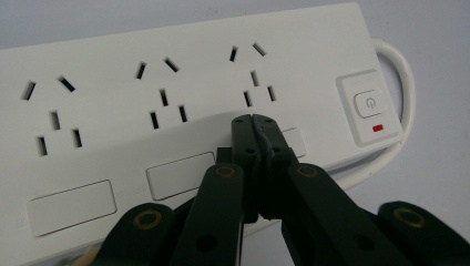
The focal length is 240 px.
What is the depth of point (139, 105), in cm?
10.5
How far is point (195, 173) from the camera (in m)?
0.105
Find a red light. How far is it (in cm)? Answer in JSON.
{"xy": [377, 128], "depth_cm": 12.4}
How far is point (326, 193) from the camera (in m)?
0.065
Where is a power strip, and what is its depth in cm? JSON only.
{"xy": [123, 102], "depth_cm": 10.4}
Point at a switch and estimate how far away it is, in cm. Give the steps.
Pixel: (369, 104)
Edge pixels: (366, 93), (372, 115)
Apparent span = sqrt((372 - 366)^2 + (115 - 93)^2) = 23 px
True span: about 1.2 cm
Distance from the camera = focal length * true span / apparent span = 240 * 1.2 / 23 = 12.5 cm
